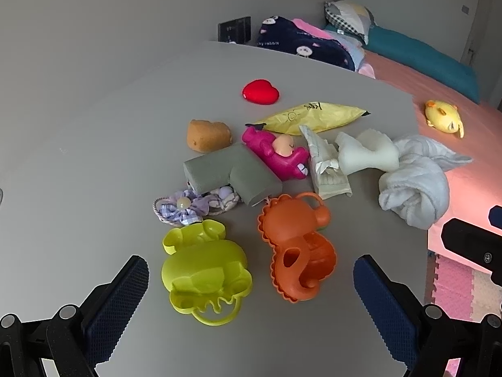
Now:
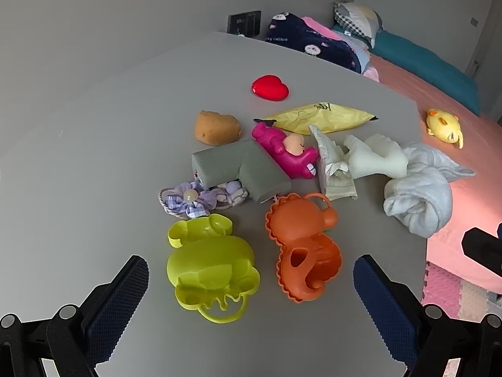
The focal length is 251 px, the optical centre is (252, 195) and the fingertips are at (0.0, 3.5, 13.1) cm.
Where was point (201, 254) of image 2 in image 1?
[194, 259]
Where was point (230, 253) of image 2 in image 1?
[223, 257]
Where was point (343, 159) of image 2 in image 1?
[334, 156]
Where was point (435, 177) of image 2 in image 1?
[429, 167]
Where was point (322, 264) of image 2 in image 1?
[317, 263]
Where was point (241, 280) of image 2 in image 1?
[235, 282]
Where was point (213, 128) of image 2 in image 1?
[204, 135]
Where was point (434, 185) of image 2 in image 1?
[428, 175]
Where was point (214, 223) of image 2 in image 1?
[208, 229]
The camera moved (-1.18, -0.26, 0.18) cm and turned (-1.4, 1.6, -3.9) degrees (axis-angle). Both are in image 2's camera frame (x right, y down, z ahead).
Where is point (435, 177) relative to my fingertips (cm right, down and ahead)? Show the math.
In image 1: (429, 167)
Lens distortion: too large to triangulate
Depth by eye ≈ 16.3 cm
Right of the camera ≈ 14.9 cm
Down from the camera ≈ -1.4 cm
Offset = (right, down, depth) - fingertips = (14.9, -1.4, 16.3) - (0.0, 3.5, 13.1) = (14.9, -4.9, 3.2) cm
Between the fingers? no
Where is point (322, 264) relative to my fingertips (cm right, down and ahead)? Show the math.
In image 1: (317, 263)
Lens distortion: too large to triangulate
Depth by eye ≈ 15.9 cm
Right of the camera ≈ 4.7 cm
Down from the camera ≈ 4.6 cm
Offset = (right, down, depth) - fingertips = (4.7, 4.6, 15.9) - (0.0, 3.5, 13.1) = (4.7, 1.1, 2.8) cm
Between the fingers? no
